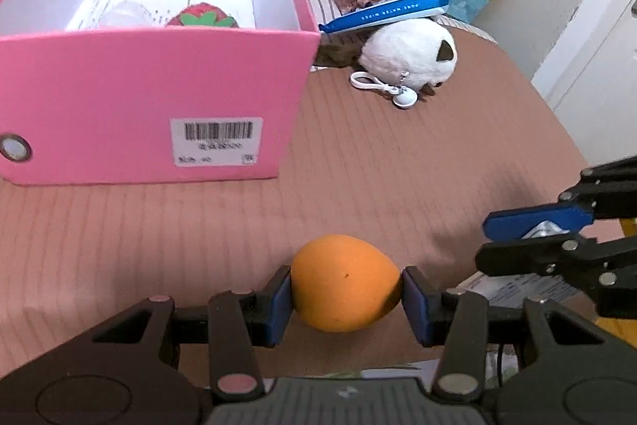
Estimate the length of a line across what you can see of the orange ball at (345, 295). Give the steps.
Actual span ~ 3.7 cm
Edges: (344, 235), (347, 331)
Span in the image = sqrt((347 - 344)**2 + (331 - 235)**2) = 96 px
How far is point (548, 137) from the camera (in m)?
0.399
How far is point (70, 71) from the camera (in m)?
0.132
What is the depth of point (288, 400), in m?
0.054
